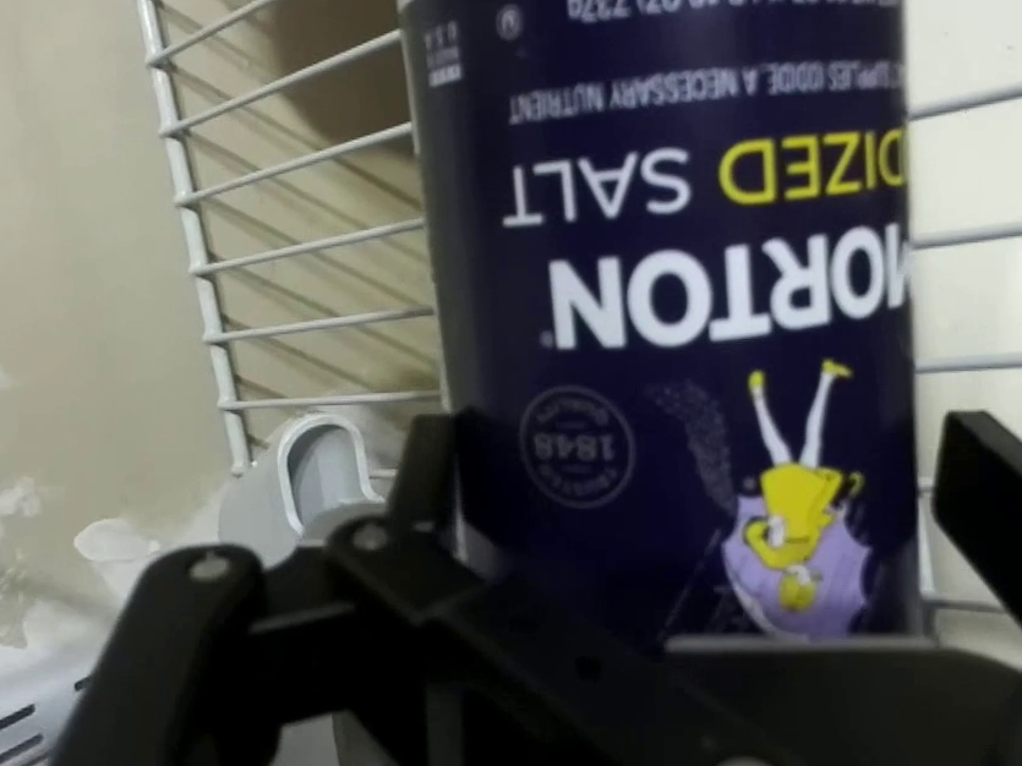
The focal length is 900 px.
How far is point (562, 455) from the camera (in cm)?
13.5
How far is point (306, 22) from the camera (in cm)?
39.4
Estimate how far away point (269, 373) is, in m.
0.374
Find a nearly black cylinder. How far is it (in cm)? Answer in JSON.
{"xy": [655, 27], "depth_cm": 11.9}
